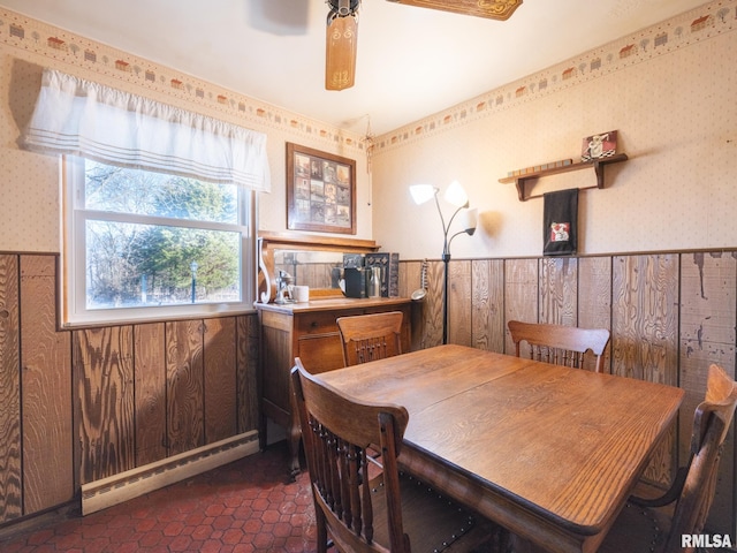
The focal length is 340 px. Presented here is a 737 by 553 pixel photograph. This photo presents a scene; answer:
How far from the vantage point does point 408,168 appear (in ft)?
9.17

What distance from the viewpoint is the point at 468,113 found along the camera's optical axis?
2400 mm

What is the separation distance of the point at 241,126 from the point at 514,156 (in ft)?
5.99

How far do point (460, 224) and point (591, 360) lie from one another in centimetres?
117

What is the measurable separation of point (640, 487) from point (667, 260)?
109 cm

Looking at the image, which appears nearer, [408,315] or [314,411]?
[314,411]

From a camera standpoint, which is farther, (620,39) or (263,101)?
(263,101)

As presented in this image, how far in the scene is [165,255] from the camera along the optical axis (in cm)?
205

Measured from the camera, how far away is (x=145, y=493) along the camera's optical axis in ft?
6.14

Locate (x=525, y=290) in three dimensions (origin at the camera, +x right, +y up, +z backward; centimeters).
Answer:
(98, -9, -210)

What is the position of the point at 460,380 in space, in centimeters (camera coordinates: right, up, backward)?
(37, -42, -134)

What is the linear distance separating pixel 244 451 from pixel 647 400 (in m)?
2.23

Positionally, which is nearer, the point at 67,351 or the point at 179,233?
the point at 67,351

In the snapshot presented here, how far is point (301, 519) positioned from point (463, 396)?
3.75 ft

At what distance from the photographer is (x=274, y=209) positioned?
2.46m

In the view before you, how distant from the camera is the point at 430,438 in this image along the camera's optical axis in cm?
90

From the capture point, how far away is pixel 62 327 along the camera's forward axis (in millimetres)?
1684

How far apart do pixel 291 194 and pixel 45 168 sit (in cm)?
134

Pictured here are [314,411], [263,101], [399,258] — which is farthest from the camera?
[399,258]

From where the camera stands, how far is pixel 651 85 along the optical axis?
65.7 inches

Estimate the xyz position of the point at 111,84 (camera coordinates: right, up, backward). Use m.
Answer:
(-1.39, 1.04, -1.82)

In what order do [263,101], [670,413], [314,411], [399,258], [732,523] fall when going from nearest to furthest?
[314,411] → [670,413] → [732,523] → [263,101] → [399,258]

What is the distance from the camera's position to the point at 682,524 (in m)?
0.71
